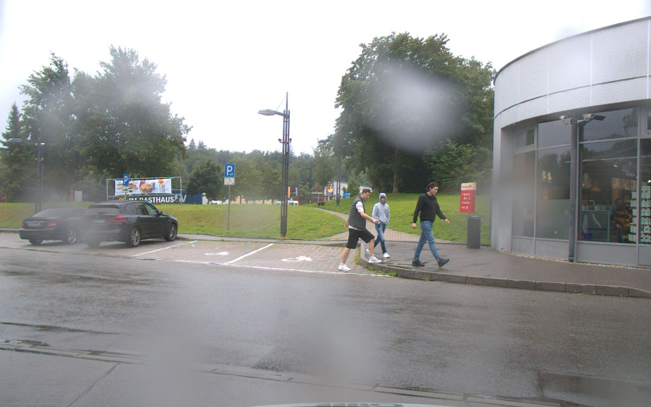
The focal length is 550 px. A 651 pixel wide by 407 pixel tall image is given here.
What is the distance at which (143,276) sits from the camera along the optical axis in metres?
11.9

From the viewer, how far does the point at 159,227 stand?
21.5 meters

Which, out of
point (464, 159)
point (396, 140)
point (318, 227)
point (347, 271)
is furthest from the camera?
point (396, 140)

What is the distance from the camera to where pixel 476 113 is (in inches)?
1661

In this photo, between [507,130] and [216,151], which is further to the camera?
[216,151]

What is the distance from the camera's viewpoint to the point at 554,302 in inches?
346

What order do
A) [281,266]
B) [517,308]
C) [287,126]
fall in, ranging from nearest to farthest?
[517,308], [281,266], [287,126]

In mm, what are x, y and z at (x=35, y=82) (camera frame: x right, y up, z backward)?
(-29874, 11308, -55455)

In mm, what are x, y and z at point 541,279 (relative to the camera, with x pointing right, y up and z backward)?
(3953, -1426, -10262)

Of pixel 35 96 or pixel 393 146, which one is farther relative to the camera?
pixel 35 96

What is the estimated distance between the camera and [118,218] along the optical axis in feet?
63.8

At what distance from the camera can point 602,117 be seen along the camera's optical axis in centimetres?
1383

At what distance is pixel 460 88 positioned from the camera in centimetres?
4308

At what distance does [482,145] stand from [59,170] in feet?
128

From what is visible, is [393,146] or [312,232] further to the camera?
[393,146]

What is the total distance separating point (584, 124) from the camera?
14203 millimetres

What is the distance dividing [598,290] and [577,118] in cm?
568

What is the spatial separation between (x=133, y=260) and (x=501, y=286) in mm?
10207

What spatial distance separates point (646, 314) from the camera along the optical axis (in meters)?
8.00

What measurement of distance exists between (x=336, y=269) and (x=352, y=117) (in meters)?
30.6

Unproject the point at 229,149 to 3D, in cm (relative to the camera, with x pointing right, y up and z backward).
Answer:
(-467, 223, -2529)

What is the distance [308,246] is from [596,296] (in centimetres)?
1121

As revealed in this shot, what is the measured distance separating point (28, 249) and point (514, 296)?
1752 cm
